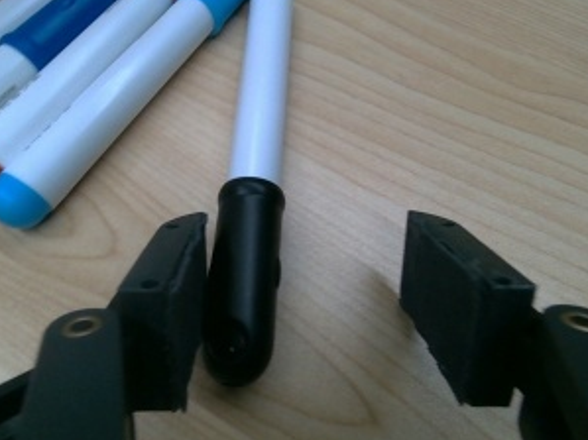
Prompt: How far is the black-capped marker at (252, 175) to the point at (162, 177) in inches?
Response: 1.5 inches.

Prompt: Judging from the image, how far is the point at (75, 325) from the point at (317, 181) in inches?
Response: 3.3 inches.

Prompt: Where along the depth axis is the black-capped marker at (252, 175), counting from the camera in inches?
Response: 3.9 inches.

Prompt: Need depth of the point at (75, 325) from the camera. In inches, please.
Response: 2.3 inches.

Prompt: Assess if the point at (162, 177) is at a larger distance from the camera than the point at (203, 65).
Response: No.

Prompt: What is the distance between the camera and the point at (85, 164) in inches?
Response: 4.4 inches.

